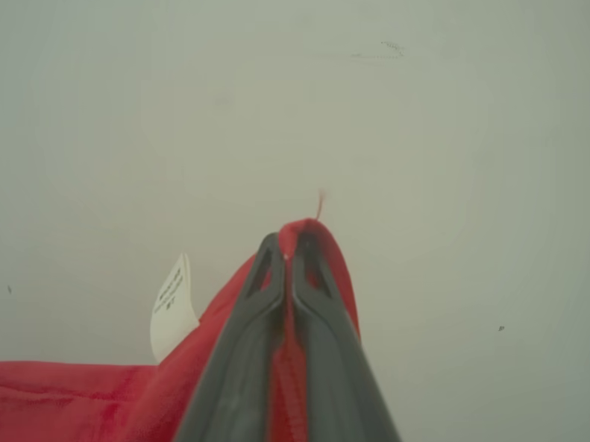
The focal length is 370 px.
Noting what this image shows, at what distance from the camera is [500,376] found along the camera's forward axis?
1.438 ft

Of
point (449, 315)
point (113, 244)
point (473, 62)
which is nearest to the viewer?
point (473, 62)

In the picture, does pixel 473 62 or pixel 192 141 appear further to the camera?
pixel 192 141

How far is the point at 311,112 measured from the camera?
434 millimetres

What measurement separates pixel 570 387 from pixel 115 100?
667 mm

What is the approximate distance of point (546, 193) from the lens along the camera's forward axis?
0.41m

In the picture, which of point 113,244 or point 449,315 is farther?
point 113,244

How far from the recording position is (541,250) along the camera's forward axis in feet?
1.37

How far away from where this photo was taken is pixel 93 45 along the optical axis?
0.45 meters

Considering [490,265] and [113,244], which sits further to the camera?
[113,244]

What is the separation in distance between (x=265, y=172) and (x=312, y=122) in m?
0.08

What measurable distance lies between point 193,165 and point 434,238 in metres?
0.31

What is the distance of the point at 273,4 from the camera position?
409 millimetres

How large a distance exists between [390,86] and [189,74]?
23.6 centimetres

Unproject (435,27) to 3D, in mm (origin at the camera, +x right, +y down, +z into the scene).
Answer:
(153, -211, 399)

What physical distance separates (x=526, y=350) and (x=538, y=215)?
167 millimetres

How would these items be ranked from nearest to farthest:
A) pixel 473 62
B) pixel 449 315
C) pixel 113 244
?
pixel 473 62 < pixel 449 315 < pixel 113 244

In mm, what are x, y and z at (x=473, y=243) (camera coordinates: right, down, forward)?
(213, 26, 429)

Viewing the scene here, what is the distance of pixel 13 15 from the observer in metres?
0.46

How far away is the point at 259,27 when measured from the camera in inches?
16.43

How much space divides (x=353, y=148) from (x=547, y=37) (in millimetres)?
232

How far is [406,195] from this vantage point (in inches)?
17.06

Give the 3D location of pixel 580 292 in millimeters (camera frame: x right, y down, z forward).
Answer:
(339, 85, 416)
